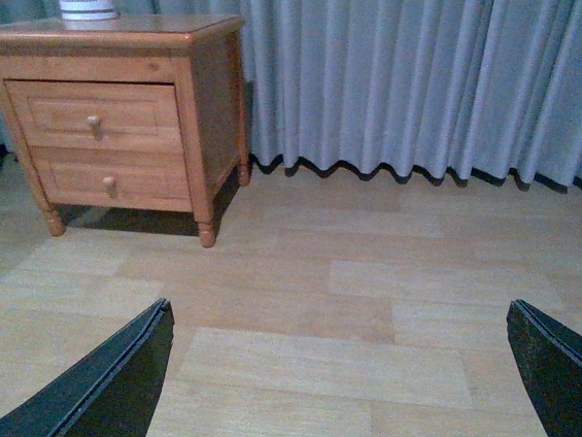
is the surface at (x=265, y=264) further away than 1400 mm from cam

No.

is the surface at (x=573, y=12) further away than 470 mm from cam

Yes.

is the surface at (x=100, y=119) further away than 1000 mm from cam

No.

